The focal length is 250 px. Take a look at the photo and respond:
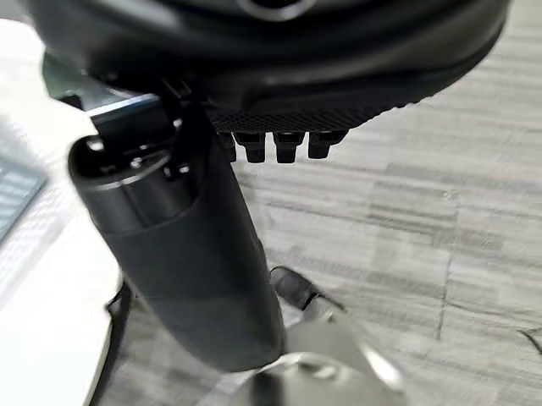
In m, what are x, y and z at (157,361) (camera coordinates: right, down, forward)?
(-0.288, 0.382, 0.651)

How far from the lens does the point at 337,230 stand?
639mm

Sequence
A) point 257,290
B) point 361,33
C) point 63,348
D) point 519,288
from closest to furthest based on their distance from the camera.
point 361,33 → point 257,290 → point 63,348 → point 519,288

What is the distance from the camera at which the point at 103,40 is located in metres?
0.045

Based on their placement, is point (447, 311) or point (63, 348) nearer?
point (63, 348)

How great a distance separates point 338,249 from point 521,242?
39.0 centimetres

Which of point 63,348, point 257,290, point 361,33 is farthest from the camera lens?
point 63,348

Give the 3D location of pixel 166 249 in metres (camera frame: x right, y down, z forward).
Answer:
(-0.023, 0.008, 0.056)

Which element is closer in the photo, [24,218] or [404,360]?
[24,218]

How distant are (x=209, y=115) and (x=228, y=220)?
0.028 m

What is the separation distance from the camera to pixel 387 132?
2.194 feet

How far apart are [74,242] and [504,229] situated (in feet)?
2.642

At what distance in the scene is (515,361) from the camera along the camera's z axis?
1.676 ft

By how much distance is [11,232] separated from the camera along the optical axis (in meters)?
0.282

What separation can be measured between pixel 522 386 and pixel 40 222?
876mm

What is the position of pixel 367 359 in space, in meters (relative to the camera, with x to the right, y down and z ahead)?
(0.095, 0.144, 0.250)

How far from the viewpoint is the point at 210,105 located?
2.36 inches

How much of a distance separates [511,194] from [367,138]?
346 mm

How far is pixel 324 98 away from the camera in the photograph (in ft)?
0.192

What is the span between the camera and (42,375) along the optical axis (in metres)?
0.285

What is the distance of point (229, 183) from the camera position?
0.062 metres

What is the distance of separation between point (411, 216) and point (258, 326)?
63.3cm

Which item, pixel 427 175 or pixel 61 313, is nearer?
pixel 61 313
